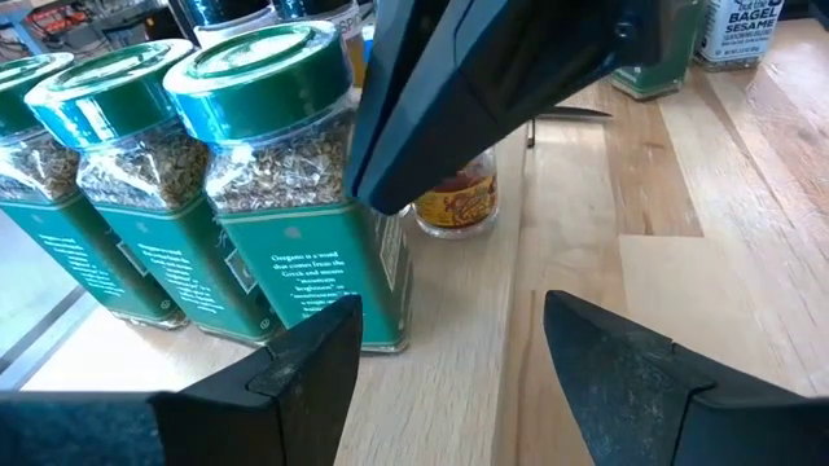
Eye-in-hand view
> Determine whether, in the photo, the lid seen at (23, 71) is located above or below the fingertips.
Above
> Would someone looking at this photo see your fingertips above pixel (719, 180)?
Nope
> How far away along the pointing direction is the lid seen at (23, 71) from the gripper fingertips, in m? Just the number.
0.046
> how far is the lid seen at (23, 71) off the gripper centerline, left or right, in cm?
left 13.6
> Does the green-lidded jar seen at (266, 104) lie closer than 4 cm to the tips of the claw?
Nope
